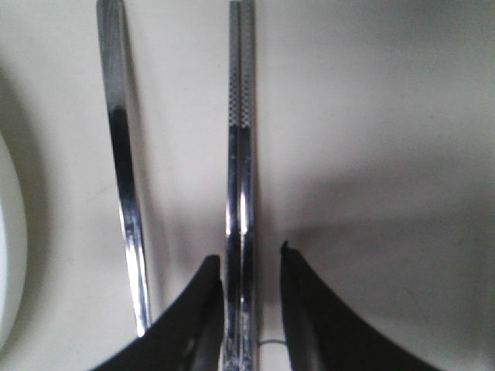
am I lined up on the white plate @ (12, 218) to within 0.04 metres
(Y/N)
N
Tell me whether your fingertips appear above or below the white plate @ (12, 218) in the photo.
below
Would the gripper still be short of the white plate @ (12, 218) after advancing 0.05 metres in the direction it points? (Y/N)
N
